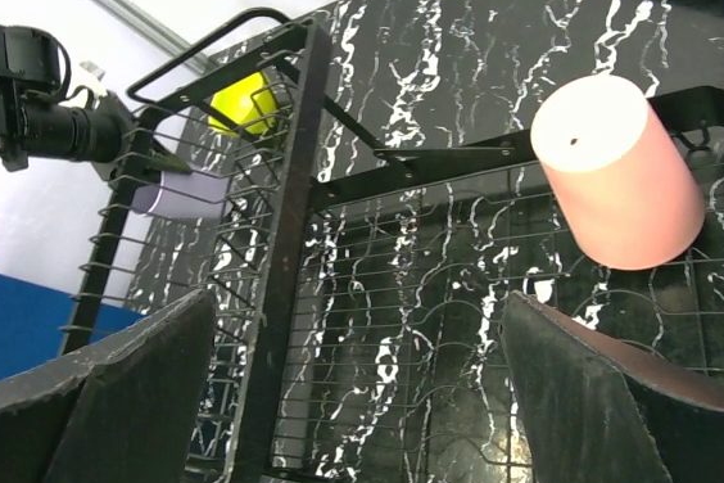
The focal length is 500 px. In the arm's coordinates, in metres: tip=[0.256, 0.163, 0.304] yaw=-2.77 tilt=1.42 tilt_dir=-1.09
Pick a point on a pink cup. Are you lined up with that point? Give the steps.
Pink cup: pixel (629, 197)
Where the gripper would land if lowered vertically: (608, 426)
Gap right in the picture ≈ 0.065 m
Gap up in the picture ≈ 0.099 m
Picture right, in the arm's axes = (cos(yaw), sin(yaw)) = (cos(-2.77), sin(-2.77)) = (-0.932, -0.363)
Picture up, in the arm's axes = (-sin(yaw), cos(yaw)) = (0.363, -0.932)
Move = gap right × picture right + gap up × picture up = 0.065 × (-0.932, -0.363) + 0.099 × (0.363, -0.932) = (-0.025, -0.116) m
Target = tip + move = (0.256, 0.163) + (-0.025, -0.116) = (0.231, 0.047) m
Length of the move = √((-0.025)² + (-0.116)²) = 0.119 m
Lined up (within 0.02 m)? 0.119 ≥ 0.02, so no
